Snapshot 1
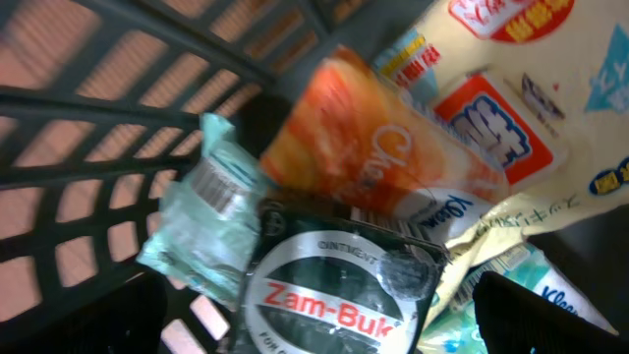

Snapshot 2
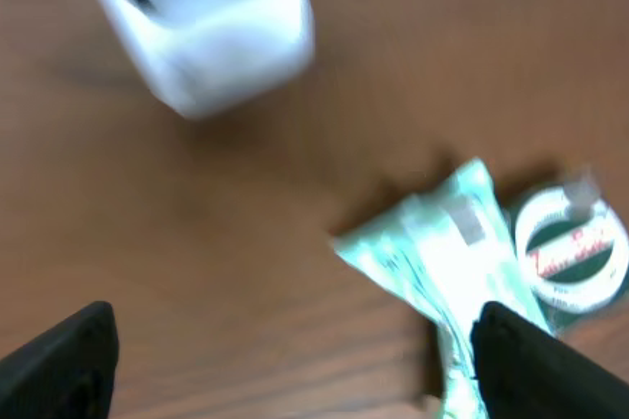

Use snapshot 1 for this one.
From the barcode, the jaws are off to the right as seen in the photo.
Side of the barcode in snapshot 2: right.
